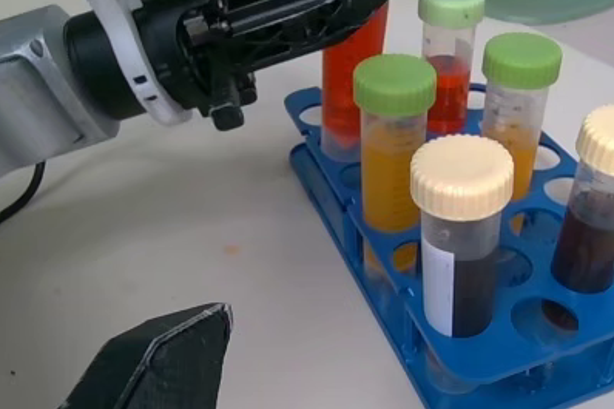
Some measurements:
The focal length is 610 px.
[request] the cream cap at (460,173) how wide
[m] A rough figure will do.
[reply] About 0.03 meters.
[request] How wide must the gripper open to fit around the green cap at (519,60) in m? A rough figure will do.
[reply] About 0.03 meters.
[request] Camera distance of the green cap at (519,60) in m? A rough figure will do.
[reply] About 0.26 meters.
[request] What's the 3D distance the green cap at (519,60) to the cream cap at (460,173) in m? A rough figure will do.
[reply] About 0.09 meters.
